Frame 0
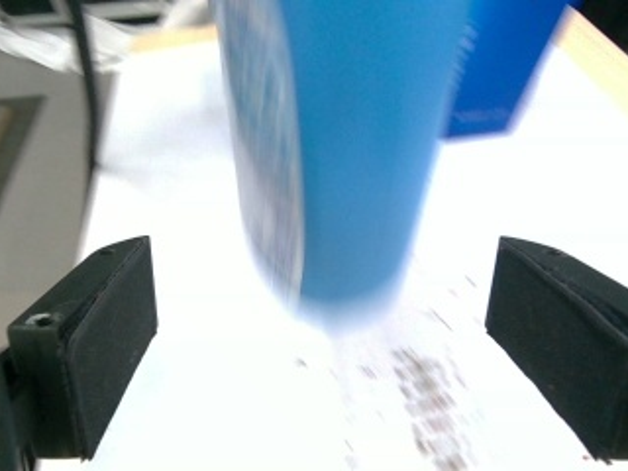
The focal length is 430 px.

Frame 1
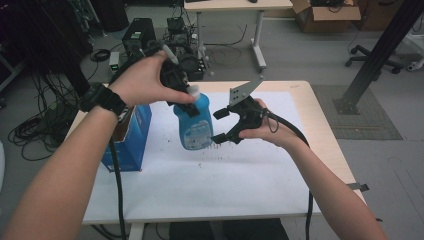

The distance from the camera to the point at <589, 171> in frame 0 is 381mm.
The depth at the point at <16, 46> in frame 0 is 1624mm.
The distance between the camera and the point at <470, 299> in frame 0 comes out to 306mm.
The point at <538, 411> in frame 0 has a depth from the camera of 262mm.
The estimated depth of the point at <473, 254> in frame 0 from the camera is 329mm.
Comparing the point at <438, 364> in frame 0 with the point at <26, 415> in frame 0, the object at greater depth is the point at <438, 364> in frame 0.
